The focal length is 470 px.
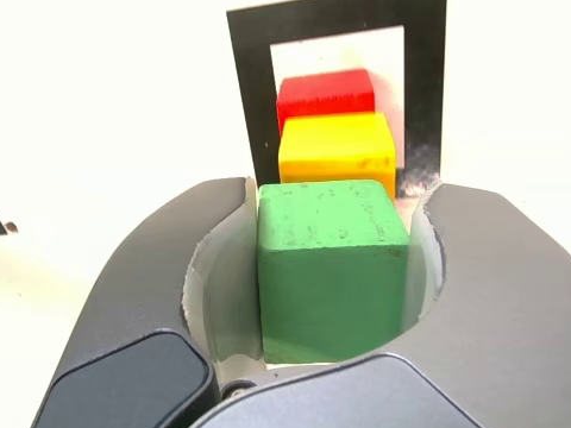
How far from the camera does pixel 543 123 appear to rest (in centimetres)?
23.4

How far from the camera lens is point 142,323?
0.245 feet

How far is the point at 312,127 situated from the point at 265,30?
0.063 m

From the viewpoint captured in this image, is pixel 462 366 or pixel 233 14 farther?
pixel 233 14

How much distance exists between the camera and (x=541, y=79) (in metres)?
0.224

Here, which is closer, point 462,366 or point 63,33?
point 462,366

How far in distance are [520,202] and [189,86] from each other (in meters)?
0.185

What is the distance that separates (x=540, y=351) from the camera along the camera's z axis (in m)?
0.063

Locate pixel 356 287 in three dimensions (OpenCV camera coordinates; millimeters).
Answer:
(17, 18, 114)

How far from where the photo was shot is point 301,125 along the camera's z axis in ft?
0.629

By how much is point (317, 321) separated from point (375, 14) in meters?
0.156

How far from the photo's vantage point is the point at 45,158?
261 mm

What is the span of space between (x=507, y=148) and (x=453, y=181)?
0.030m

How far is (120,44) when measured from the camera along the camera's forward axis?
0.226 m

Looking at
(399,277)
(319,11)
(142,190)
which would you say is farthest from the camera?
(142,190)

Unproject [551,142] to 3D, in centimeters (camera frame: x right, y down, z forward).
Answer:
(13.2, -3.6, 23.9)

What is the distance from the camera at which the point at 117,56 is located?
230 millimetres
